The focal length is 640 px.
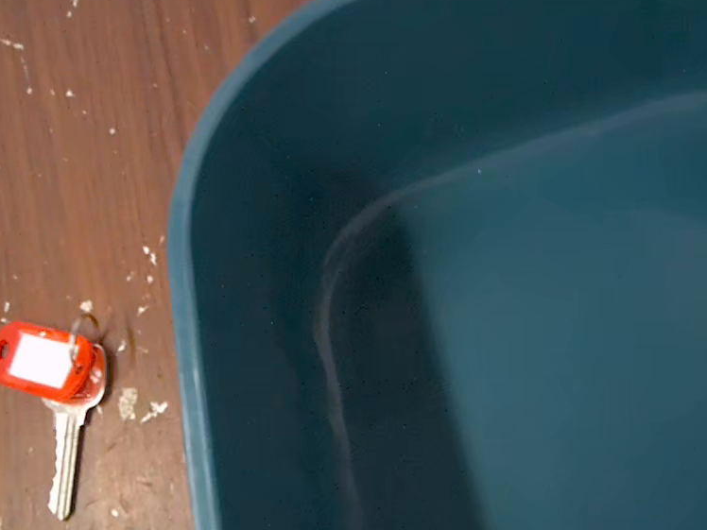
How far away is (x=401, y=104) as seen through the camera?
16.5 centimetres

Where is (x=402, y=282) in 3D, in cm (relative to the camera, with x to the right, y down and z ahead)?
(1.2, 0.6, 17.9)

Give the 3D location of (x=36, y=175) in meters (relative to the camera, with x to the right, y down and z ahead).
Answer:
(-0.119, -0.031, 0.231)

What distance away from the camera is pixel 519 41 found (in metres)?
0.16

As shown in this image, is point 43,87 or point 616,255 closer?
point 616,255

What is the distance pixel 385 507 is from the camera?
0.16 m

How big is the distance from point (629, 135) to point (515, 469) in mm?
85

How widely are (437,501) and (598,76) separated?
10.5 centimetres

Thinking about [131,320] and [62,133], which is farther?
[62,133]

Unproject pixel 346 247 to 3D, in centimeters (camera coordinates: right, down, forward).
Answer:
(-0.3, -0.4, 18.5)

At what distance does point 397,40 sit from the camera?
14.9 centimetres

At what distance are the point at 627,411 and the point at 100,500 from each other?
14.4cm

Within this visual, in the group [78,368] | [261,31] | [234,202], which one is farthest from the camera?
[261,31]

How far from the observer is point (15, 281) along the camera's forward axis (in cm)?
21.5

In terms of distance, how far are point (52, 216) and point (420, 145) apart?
0.13m

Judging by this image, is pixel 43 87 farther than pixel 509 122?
Yes

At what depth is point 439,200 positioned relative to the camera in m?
0.18

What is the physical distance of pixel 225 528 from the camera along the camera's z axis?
10.0 cm

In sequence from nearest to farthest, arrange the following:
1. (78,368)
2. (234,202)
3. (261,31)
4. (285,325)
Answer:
1. (234,202)
2. (285,325)
3. (78,368)
4. (261,31)

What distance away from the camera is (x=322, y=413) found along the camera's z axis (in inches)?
6.55

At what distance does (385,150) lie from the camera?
17.6 centimetres

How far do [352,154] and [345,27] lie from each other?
0.116 feet

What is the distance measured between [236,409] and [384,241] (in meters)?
0.08
